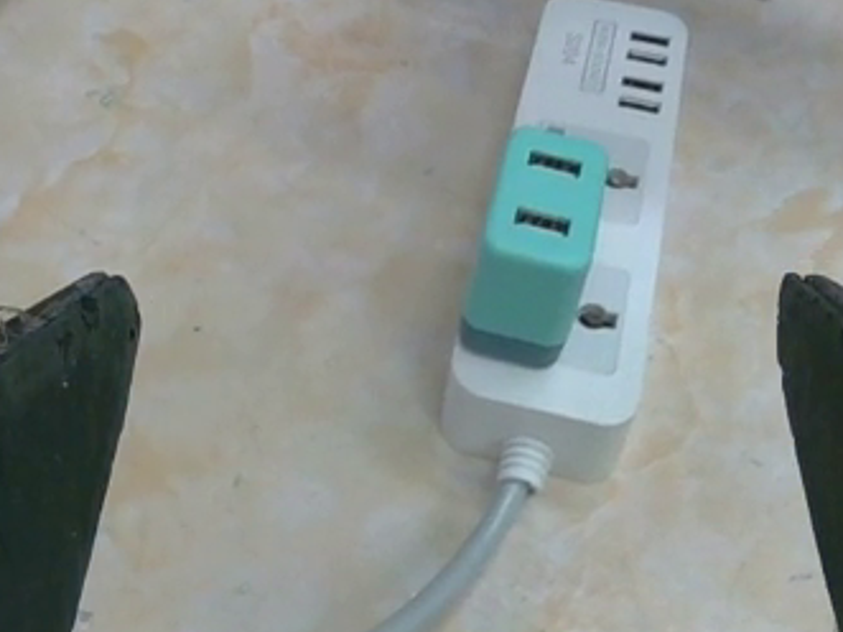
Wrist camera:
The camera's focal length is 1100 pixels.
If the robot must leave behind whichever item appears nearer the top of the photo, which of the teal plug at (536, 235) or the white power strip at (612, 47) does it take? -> the teal plug
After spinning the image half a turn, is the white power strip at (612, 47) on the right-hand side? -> no
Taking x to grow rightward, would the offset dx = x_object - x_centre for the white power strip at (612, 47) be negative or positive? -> positive
